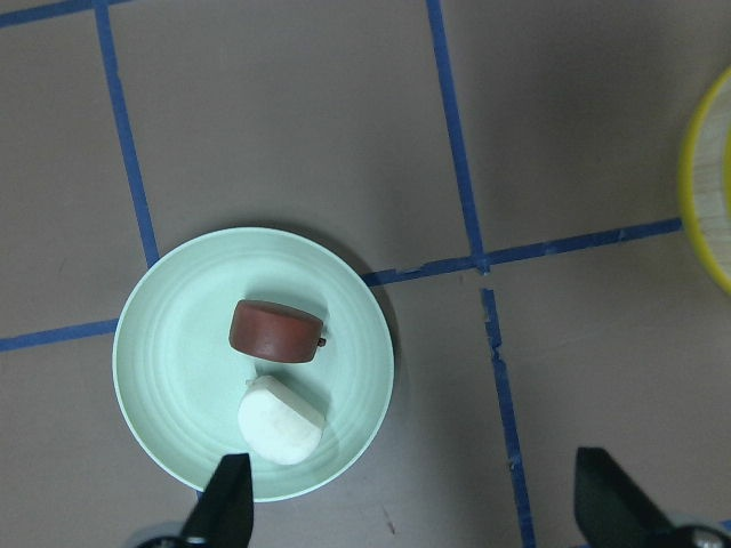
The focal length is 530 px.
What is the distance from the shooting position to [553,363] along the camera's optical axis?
1.290 feet

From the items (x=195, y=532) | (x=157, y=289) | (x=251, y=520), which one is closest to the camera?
(x=195, y=532)

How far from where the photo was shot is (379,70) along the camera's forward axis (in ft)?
1.252

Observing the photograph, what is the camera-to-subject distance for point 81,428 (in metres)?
0.403

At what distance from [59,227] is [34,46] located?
133 mm

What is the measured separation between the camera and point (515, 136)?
38.3cm

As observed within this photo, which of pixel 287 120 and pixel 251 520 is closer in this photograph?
pixel 251 520

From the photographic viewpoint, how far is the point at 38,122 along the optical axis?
1.269ft

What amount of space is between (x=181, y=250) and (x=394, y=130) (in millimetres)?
173

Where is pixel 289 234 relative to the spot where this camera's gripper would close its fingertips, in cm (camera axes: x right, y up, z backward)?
(-6.7, 8.6, -20.8)

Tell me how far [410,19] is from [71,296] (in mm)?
321

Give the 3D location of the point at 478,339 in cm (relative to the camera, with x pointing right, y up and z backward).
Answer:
(8.1, -4.7, -39.3)

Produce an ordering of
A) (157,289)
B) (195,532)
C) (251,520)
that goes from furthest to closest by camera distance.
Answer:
(157,289) > (251,520) > (195,532)

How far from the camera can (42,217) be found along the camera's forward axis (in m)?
0.391

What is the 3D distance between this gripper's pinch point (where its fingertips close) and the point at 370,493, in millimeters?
266

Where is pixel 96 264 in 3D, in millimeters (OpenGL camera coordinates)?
(-202, 9, -393)

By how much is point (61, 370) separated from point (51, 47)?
23.9cm

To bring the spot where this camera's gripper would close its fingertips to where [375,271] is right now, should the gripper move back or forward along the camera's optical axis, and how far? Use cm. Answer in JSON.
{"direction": "forward", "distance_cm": 23.1}

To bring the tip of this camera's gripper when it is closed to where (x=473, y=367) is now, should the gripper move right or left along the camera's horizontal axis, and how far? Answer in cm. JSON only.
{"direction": "right", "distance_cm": 6.6}

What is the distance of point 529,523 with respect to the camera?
40.2 cm

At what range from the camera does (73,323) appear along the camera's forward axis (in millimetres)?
397

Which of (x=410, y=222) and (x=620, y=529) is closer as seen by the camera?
(x=620, y=529)

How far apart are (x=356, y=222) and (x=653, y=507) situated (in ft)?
0.975

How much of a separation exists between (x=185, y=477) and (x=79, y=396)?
106 mm

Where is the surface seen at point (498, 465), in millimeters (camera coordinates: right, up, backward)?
(98, -143, -399)

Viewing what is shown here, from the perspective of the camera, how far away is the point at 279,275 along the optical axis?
388 millimetres
